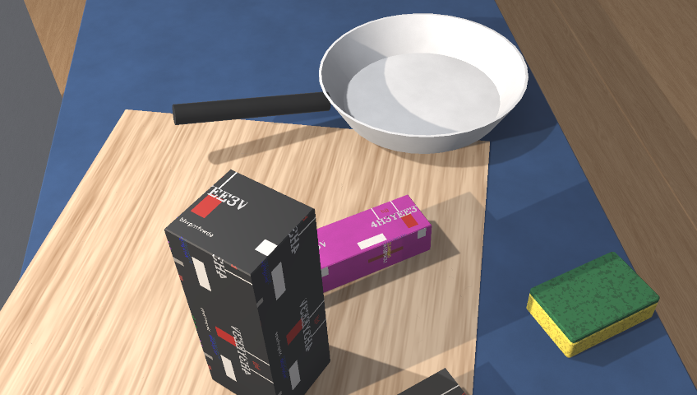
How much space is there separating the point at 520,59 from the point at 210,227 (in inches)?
19.83

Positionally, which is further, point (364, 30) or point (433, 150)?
point (364, 30)

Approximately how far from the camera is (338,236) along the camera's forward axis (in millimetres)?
682

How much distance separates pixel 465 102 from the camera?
86.6 cm

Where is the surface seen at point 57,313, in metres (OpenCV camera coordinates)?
(-0.269, 0.107, 0.677)

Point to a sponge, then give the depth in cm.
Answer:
(592, 303), 62.8 cm

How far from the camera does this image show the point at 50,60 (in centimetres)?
240.7

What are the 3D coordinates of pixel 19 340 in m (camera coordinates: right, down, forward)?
(-0.295, 0.128, 0.658)

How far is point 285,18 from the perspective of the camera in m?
1.020

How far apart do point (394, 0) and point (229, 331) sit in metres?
0.653

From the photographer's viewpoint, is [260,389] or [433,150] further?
[433,150]

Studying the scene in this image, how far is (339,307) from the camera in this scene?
67.0 cm

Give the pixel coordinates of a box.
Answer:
[253, 286]

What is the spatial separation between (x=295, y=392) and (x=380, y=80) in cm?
44.2

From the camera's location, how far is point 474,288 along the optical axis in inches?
26.73

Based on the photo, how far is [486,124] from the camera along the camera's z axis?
2.536 ft

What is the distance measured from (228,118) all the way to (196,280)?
0.314 meters

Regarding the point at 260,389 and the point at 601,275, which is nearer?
the point at 260,389

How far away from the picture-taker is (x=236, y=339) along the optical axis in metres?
0.534
